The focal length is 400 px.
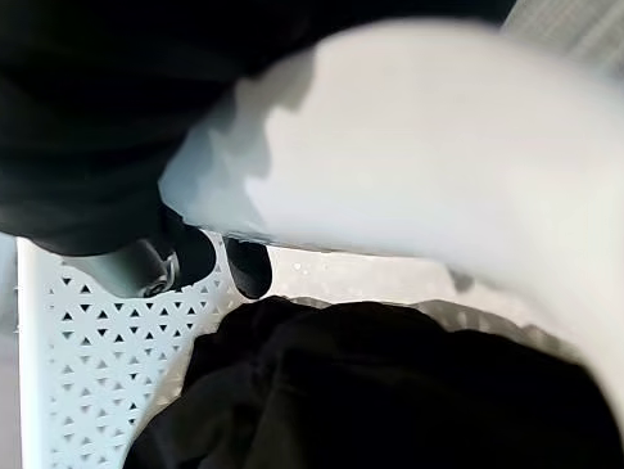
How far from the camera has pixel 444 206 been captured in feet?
0.24

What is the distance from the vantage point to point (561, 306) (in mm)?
73

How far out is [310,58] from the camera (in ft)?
0.22

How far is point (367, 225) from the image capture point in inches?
3.32

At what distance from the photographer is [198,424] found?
16.6cm

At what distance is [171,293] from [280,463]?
0.12 meters

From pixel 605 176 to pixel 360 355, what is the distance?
80 mm

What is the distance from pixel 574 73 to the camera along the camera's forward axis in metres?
0.07

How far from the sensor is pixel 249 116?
0.238 ft

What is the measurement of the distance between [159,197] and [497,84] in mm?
62

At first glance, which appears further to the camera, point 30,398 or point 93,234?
point 30,398

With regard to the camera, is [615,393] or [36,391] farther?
[36,391]

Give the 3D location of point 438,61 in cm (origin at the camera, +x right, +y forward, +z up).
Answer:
(1.9, 6.6, 2.6)

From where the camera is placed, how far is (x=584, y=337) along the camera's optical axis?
77mm

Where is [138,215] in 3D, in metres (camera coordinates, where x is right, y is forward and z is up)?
(-0.033, 0.077, 0.003)

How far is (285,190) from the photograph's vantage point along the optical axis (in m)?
0.09

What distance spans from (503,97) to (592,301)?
40 millimetres

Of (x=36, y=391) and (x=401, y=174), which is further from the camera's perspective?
(x=36, y=391)

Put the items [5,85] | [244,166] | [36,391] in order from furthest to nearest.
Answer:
[36,391], [244,166], [5,85]

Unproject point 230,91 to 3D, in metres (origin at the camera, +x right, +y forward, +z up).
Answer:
(-0.013, 0.070, 0.023)

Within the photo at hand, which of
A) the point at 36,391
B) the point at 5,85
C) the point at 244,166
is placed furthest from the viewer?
the point at 36,391

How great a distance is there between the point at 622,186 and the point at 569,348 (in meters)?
0.07
